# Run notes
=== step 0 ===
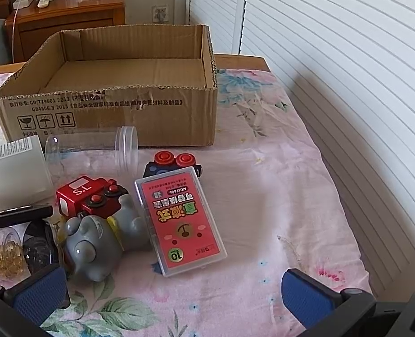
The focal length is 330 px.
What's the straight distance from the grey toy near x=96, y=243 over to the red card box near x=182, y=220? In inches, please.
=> approx. 2.9 inches
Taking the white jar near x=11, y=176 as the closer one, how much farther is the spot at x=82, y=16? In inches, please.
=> approx. 33.6 inches
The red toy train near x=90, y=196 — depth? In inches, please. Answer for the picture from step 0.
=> approx. 11.3 inches
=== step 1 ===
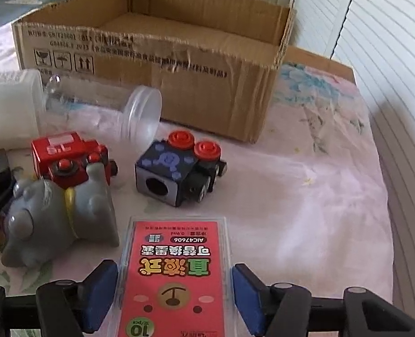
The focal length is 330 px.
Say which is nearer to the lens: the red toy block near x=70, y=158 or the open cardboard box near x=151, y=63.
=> the red toy block
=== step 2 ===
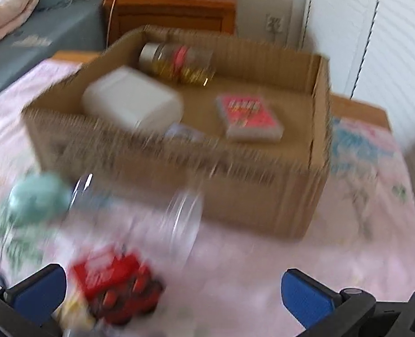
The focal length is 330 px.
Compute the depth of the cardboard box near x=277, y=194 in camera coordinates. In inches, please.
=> approx. 9.2 inches
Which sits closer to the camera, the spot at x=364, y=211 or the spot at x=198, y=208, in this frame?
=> the spot at x=198, y=208
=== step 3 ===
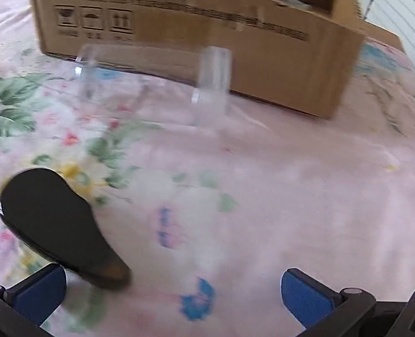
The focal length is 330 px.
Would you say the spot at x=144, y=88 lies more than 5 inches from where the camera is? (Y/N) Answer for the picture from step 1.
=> Y
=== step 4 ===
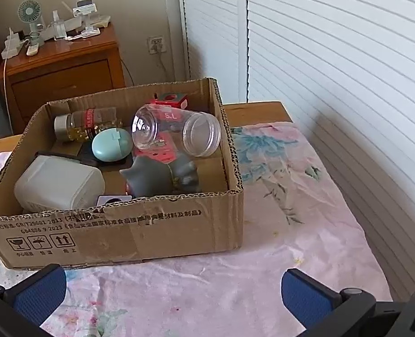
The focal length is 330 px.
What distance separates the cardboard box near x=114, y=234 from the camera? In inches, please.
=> approx. 11.1 inches
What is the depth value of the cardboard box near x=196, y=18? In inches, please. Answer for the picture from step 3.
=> approx. 8.1 inches
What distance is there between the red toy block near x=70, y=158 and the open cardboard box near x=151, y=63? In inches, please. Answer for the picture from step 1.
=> approx. 4.1 inches
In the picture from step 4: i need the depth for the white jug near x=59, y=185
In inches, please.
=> approx. 12.7 inches
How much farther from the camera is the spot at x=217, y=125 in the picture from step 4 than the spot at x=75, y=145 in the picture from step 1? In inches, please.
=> 7.0 inches
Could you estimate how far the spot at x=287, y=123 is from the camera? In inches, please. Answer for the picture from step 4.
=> approx. 19.7 inches
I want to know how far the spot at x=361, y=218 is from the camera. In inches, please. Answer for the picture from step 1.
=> approx. 9.8 inches
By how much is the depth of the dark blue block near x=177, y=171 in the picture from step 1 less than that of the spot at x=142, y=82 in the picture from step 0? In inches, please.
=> 10.1 inches
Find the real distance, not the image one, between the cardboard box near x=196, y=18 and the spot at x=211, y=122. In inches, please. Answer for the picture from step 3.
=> approx. 2.8 inches
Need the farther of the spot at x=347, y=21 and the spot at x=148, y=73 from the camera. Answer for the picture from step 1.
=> the spot at x=347, y=21
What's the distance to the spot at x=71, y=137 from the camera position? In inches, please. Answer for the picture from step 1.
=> approx. 9.2 inches
